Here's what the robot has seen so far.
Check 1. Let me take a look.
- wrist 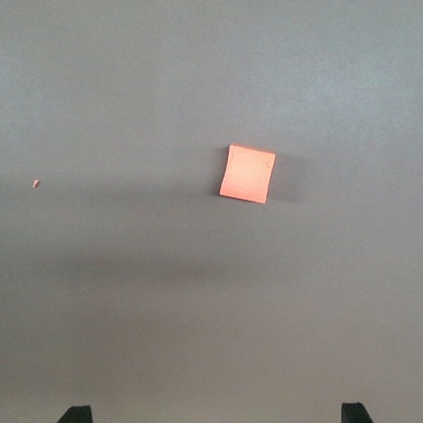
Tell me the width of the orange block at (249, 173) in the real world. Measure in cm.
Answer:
5.7
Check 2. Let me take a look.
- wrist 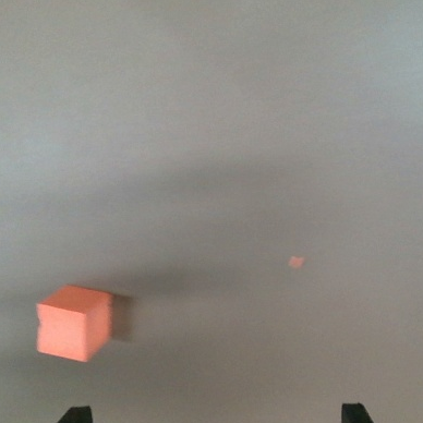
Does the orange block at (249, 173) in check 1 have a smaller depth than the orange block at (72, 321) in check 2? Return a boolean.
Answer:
False
